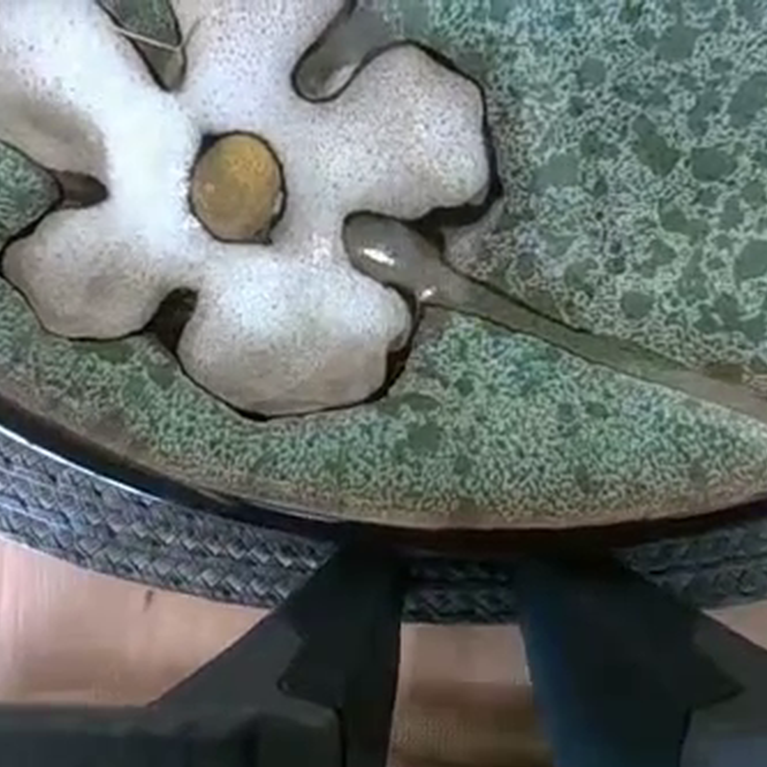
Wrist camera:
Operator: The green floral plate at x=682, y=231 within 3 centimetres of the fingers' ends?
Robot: Nope.
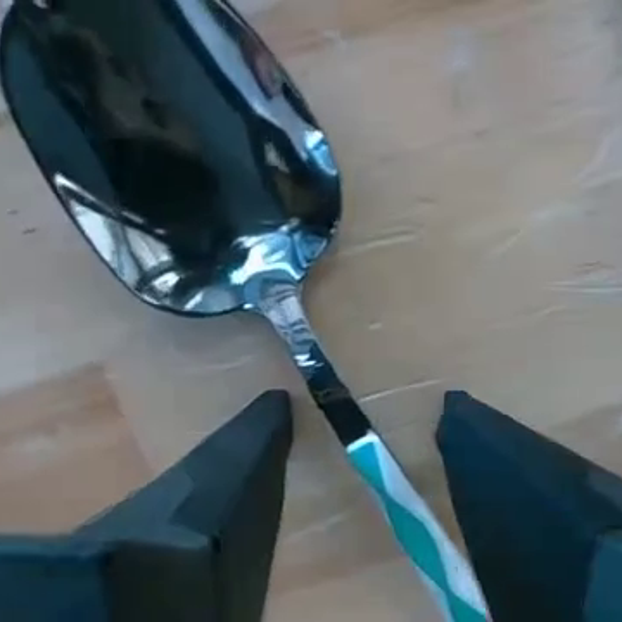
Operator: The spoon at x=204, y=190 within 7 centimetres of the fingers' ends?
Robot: Yep.
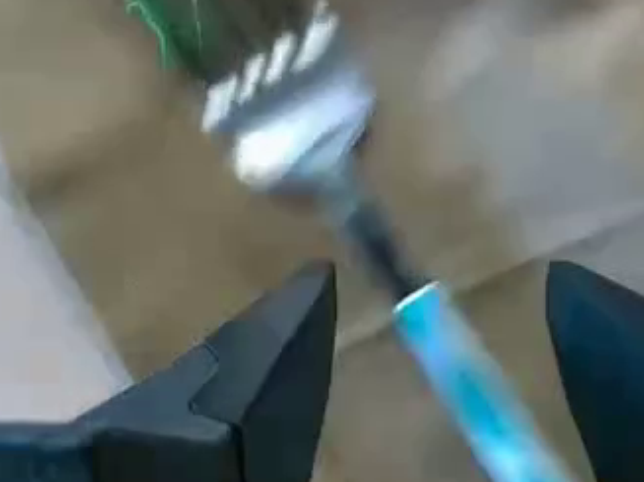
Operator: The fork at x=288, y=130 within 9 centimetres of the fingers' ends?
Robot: Yep.
